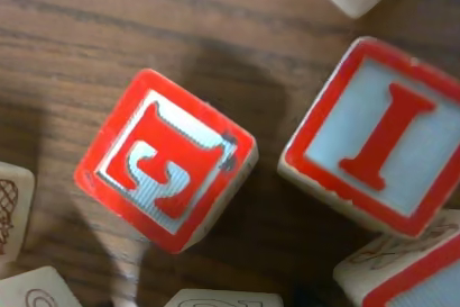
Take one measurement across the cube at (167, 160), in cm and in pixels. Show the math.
Physical size ~ 3.0 cm
Edge pixels: (126, 220), (207, 103)
Size in pixels = sqrt((207 - 126)**2 + (220 - 103)**2) = 142 px
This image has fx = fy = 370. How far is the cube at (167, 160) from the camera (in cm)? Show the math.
Depth = focal length * physical size / size in pixels = 370 * 3.0 / 142 = 7.8 cm
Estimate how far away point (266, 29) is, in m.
0.104
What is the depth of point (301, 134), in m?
0.072
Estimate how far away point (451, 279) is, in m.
0.066
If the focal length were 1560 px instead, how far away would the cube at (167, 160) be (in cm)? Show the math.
Depth = focal length * physical size / size in pixels = 1560 * 3.0 / 142 = 33.0 cm
